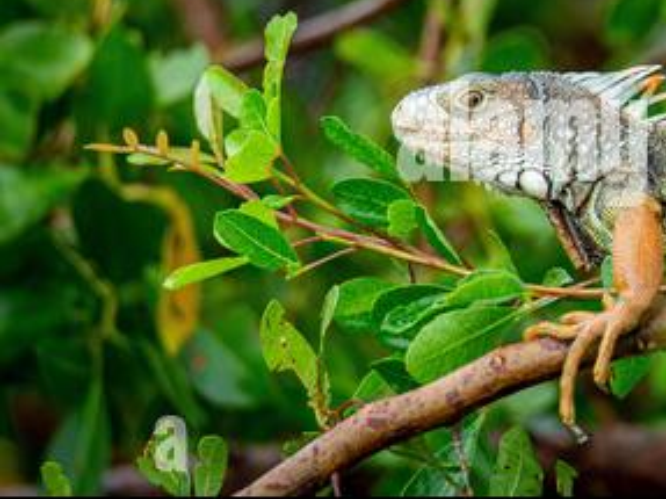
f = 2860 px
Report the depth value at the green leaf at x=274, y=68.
The camera is 121.3 cm from the green leaf at x=274, y=68.
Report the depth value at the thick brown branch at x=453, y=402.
The camera is 116.6 cm from the thick brown branch at x=453, y=402.
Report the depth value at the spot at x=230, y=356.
The camera is 170.1 cm from the spot at x=230, y=356.
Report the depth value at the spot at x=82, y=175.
The camera is 167.1 cm from the spot at x=82, y=175.
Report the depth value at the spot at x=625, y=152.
The camera is 127.1 cm from the spot at x=625, y=152.
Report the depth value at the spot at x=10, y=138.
The camera is 170.3 cm from the spot at x=10, y=138.
